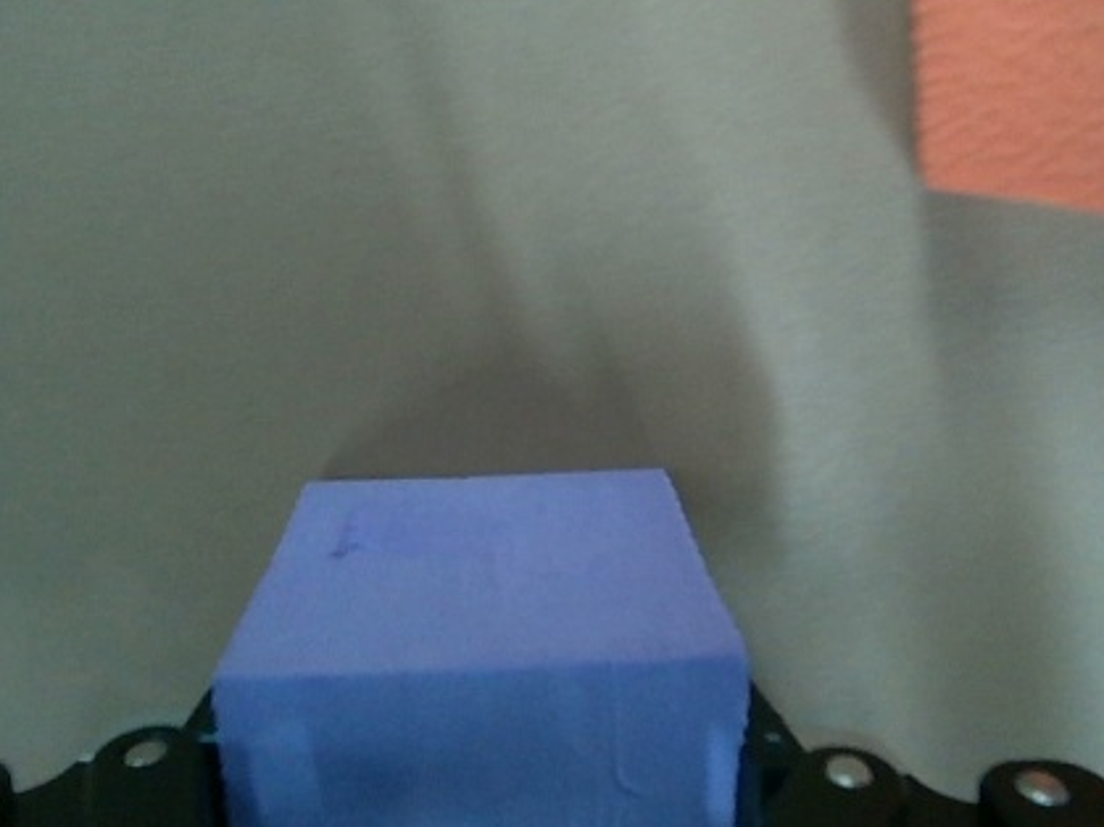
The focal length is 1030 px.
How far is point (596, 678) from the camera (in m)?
0.114
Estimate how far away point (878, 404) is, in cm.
16.8
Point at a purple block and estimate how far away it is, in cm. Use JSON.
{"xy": [480, 680], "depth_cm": 11.2}
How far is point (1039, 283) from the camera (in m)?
0.166
